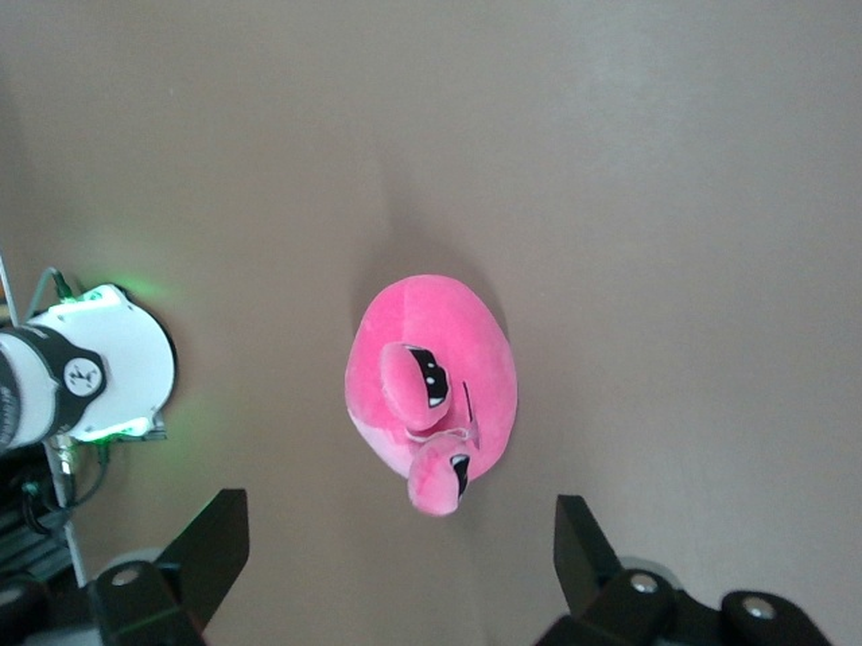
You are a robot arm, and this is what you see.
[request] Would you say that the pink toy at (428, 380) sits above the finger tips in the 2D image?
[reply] yes
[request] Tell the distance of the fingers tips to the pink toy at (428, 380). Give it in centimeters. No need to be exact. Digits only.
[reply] 18
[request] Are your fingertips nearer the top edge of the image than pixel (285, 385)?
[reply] no
